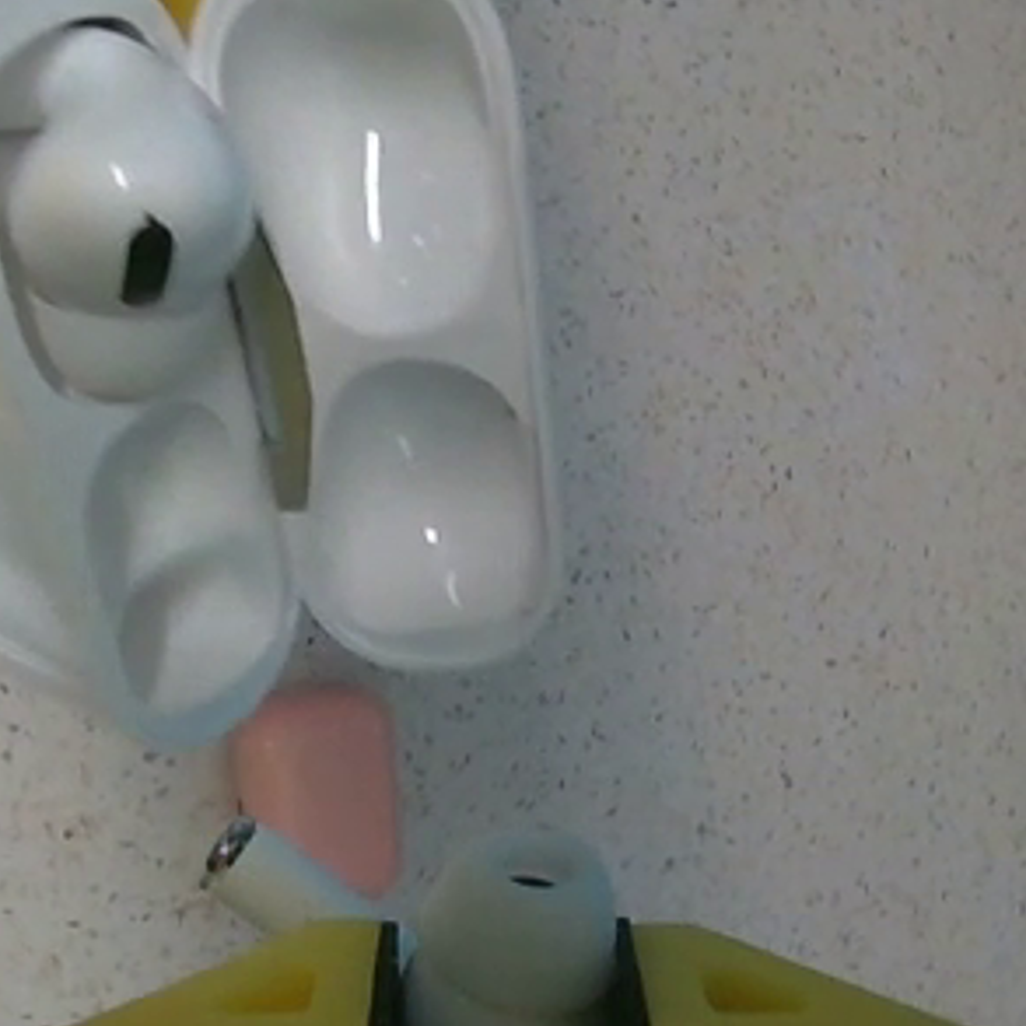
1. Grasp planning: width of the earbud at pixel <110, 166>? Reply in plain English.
It measures about 1.5 centimeters.
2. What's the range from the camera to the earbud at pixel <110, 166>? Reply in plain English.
It's roughly 8.1 centimeters from the lens.
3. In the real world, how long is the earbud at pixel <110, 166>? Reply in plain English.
Estimated 2.3 centimeters.
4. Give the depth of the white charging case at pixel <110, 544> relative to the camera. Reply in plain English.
About 9.7 centimeters.
